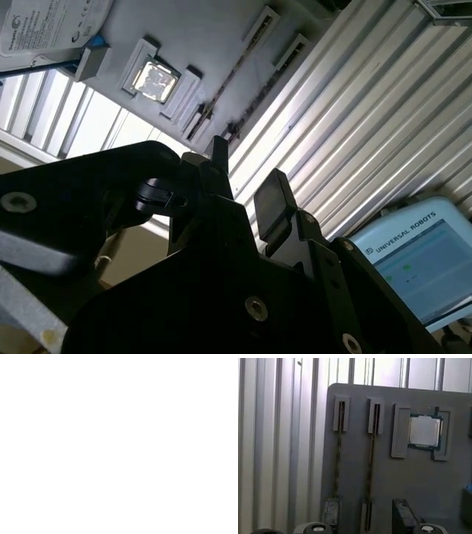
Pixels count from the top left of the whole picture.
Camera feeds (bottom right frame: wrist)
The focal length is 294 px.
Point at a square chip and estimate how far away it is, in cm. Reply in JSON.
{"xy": [427, 431], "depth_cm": 31.6}
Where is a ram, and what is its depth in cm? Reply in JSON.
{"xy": [368, 469], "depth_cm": 32.5}
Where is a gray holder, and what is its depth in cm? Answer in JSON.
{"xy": [463, 405], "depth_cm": 32.3}
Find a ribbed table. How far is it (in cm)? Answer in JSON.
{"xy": [242, 394], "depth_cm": 32.2}
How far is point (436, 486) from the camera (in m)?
0.330
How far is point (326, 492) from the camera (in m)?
0.328
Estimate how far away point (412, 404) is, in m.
0.321
